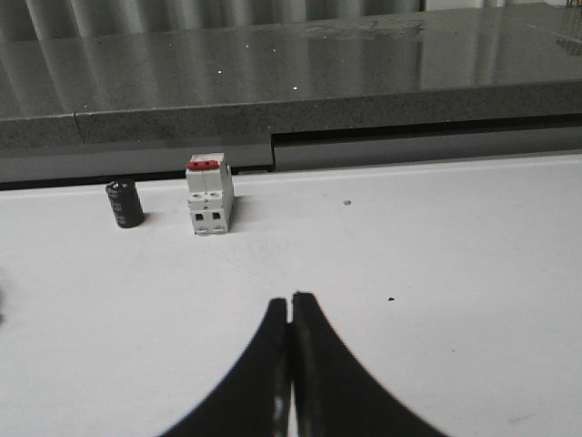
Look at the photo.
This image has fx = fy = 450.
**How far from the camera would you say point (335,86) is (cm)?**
56.0

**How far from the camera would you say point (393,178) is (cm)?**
54.6

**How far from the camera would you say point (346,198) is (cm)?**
51.6

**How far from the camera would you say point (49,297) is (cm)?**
40.2

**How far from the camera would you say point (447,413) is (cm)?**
27.7

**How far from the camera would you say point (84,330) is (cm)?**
36.2

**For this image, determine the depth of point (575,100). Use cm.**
52.4

